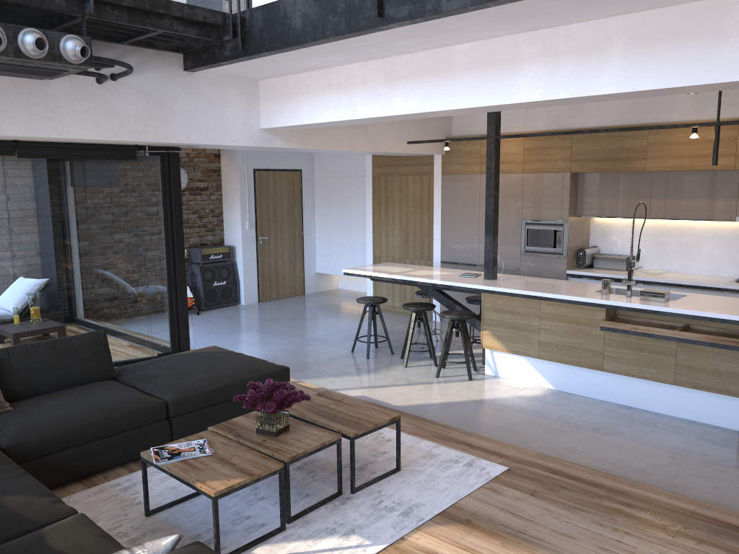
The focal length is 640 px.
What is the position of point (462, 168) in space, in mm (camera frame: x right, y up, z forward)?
(1203, 1524, 8235)

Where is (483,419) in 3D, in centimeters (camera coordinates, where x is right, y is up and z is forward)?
(92, -107, 517)

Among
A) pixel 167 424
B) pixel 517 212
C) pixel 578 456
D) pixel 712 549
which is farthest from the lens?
pixel 517 212

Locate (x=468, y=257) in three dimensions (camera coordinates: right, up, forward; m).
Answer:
(1.29, 0.39, 8.34)

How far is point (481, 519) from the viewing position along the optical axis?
3256mm

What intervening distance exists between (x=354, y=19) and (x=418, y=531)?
3.11 metres

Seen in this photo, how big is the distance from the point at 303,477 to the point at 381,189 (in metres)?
6.07

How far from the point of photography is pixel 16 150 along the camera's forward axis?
16.5ft

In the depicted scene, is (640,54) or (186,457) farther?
(640,54)

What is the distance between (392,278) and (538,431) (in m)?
2.58

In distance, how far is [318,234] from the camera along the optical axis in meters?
11.0

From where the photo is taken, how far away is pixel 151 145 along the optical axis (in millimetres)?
5835

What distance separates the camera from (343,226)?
10.6m

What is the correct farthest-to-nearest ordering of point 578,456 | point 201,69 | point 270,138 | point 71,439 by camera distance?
point 270,138 → point 201,69 → point 578,456 → point 71,439

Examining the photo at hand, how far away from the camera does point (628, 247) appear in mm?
7525

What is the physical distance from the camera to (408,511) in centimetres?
334

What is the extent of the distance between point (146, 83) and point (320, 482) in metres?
3.59

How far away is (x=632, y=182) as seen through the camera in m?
7.02

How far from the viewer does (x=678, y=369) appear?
5051 mm

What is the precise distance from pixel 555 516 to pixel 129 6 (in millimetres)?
4178

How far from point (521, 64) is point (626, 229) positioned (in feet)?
12.8

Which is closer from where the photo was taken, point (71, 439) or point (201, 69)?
point (71, 439)

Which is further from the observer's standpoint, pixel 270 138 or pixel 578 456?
pixel 270 138
